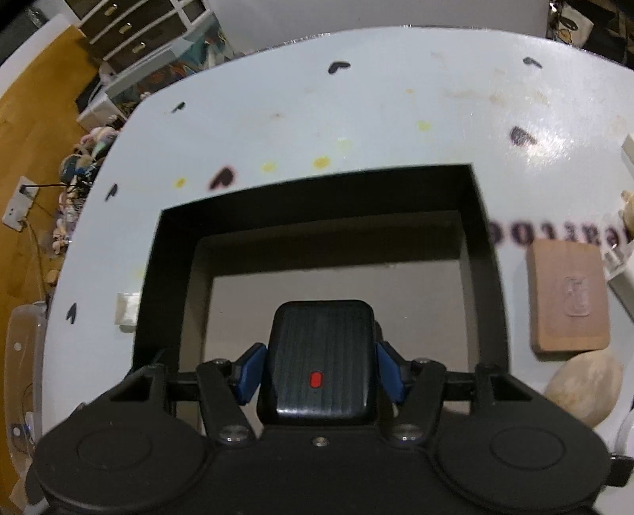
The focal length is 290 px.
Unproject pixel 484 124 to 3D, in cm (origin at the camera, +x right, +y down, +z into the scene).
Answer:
(14.6, -13.6, 21.3)

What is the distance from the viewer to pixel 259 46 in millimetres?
788

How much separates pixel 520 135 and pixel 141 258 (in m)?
0.386

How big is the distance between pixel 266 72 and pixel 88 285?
1.175 feet

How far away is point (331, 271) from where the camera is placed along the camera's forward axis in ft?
0.658

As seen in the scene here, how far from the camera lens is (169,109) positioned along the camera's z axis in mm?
367

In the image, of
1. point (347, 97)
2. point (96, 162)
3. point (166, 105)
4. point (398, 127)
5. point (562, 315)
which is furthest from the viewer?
point (96, 162)

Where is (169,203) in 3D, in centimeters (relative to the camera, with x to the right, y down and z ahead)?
(-16.4, -7.7, 27.9)

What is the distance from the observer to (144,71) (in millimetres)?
581

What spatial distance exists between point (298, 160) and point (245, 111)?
125 millimetres

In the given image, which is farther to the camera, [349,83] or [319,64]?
[319,64]

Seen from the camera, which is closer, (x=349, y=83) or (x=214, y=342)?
(x=214, y=342)

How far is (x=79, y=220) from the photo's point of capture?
1.129 ft

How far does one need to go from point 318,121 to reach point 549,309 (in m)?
0.254

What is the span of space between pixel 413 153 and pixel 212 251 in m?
0.180

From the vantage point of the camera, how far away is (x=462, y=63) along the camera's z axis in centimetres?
24.7

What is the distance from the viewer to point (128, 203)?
307 millimetres

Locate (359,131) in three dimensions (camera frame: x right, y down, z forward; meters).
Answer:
(0.032, -0.130, 0.243)

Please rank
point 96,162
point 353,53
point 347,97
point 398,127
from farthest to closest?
point 96,162, point 353,53, point 347,97, point 398,127

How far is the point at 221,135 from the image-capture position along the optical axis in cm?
29.5

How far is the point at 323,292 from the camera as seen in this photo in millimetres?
197

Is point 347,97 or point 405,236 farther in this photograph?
point 347,97

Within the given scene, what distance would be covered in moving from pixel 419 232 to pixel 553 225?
110 millimetres
